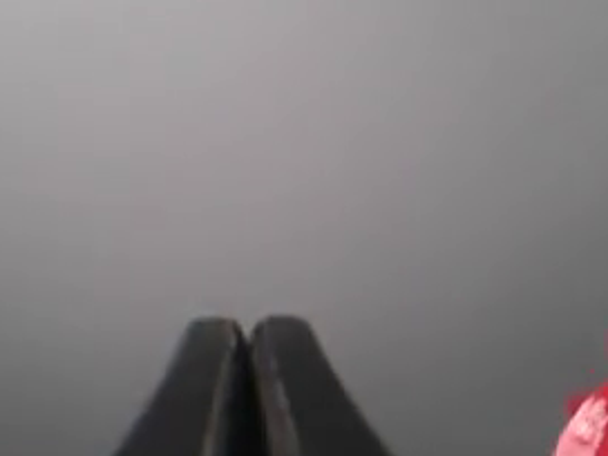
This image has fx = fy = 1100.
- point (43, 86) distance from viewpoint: 92.3 centimetres
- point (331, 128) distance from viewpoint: 96.4 centimetres
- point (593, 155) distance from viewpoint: 99.9 centimetres
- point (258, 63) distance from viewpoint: 94.0 centimetres
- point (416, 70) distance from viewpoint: 95.8 centimetres
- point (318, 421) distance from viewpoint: 9.4 centimetres
